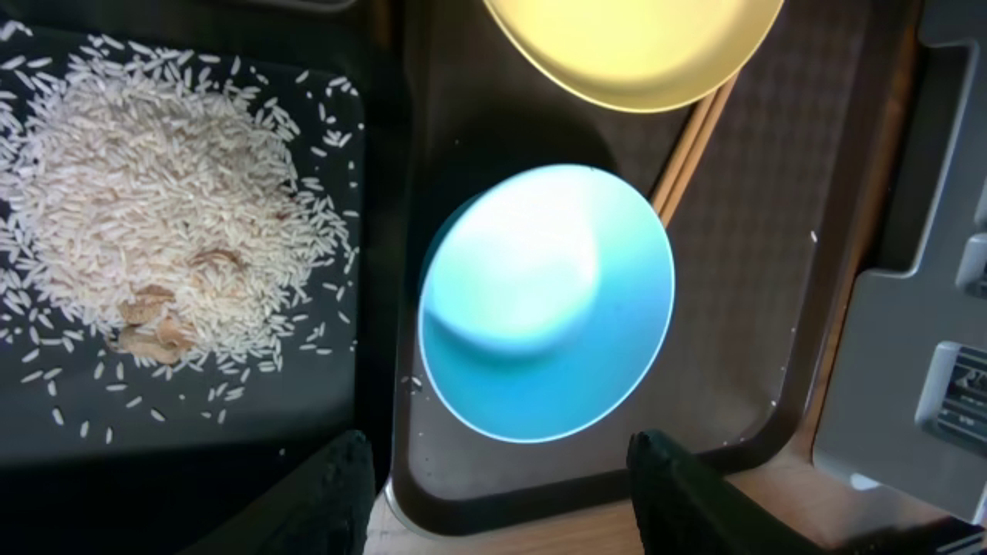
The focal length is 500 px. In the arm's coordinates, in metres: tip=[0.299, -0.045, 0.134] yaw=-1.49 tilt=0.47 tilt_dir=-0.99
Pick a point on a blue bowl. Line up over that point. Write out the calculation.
Blue bowl: at (548, 301)
Going straight down, the gripper lands at: (367, 287)
Offset right in the image ~ 0.090 m
Offset up in the image ~ -0.015 m
Image right, in the arm's axes = (cos(yaw), sin(yaw)) = (cos(-1.49), sin(-1.49)) = (0.081, -0.997)
Image up, in the arm's axes = (-sin(yaw), cos(yaw)) = (0.997, 0.081)
Move = offset right * image right + offset up * image up = 0.090 * (0.081, -0.997) + (-0.015) * (0.997, 0.081) = (-0.008, -0.091) m
Target = tip + move = (0.299, -0.045) + (-0.008, -0.091) = (0.291, -0.136) m
Distance to move = sqrt((-0.008)**2 + (-0.091)**2) = 0.091 m
Lined up to begin with (within 0.02 m)? 0.091 >= 0.02, so no
